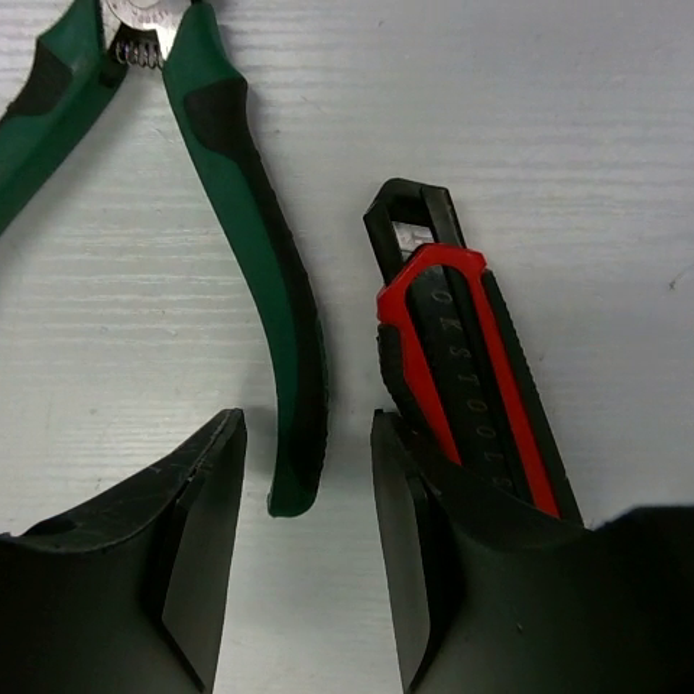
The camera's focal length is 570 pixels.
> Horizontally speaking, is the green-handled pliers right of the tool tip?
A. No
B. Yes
A
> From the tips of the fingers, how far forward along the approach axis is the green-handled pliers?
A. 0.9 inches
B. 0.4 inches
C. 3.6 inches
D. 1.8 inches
D
